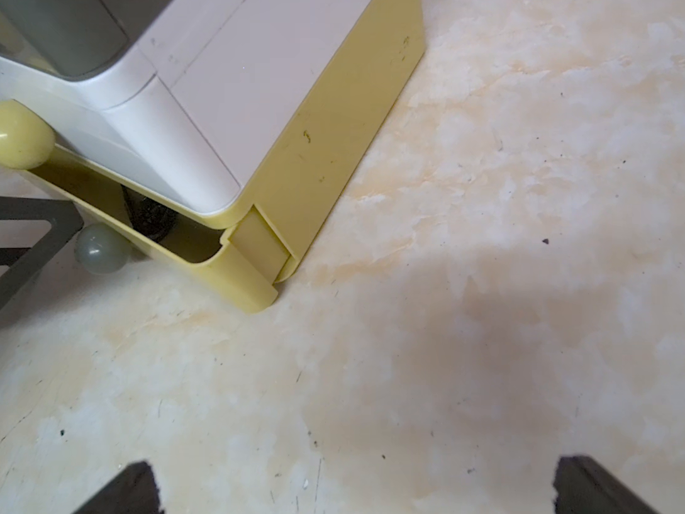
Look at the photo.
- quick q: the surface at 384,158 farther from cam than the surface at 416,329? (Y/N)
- Y.
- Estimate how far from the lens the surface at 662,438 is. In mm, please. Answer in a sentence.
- The z-distance from the camera to the surface at 662,438 is 174 mm.
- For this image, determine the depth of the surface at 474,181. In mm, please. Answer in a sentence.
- The depth of the surface at 474,181 is 248 mm.
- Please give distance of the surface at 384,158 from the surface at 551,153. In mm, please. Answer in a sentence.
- The distance of the surface at 384,158 from the surface at 551,153 is about 99 mm.
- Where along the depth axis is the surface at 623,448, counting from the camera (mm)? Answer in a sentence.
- The surface at 623,448 appears at a camera distance of 176 mm.
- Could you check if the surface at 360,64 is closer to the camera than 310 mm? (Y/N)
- Y.
